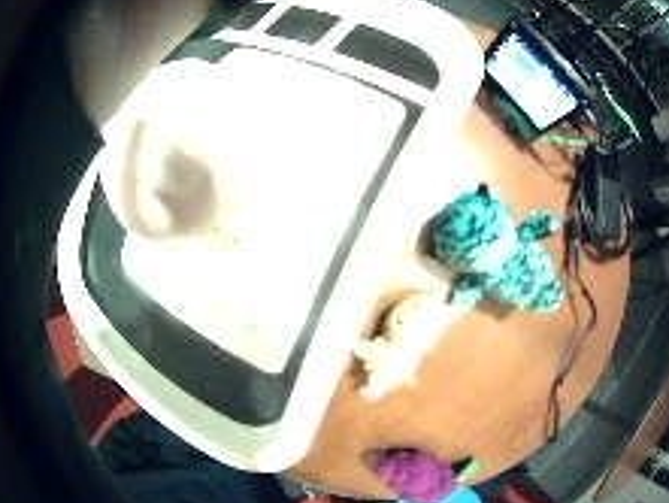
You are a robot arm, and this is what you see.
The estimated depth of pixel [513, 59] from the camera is 0.148 m.
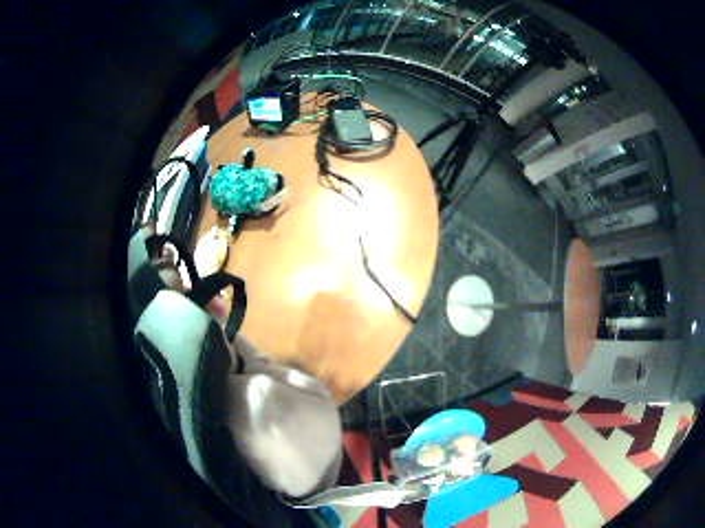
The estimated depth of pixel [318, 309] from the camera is 0.232 m.
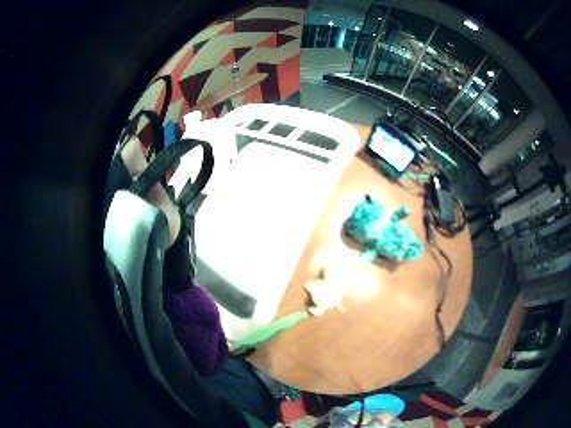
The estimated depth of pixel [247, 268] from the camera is 0.184 m.
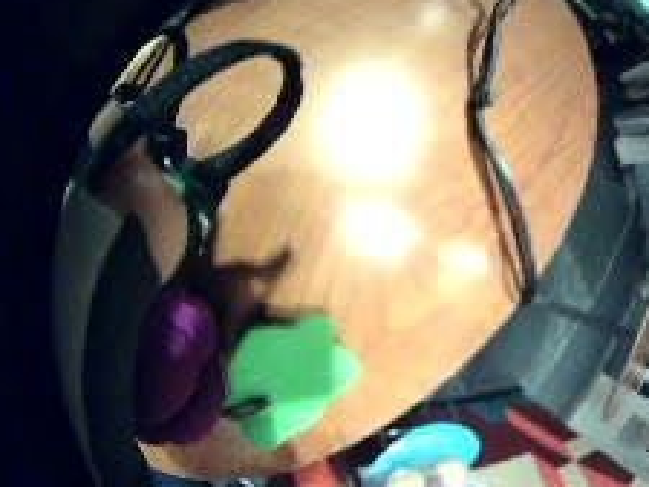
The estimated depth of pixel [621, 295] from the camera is 1.058 m.
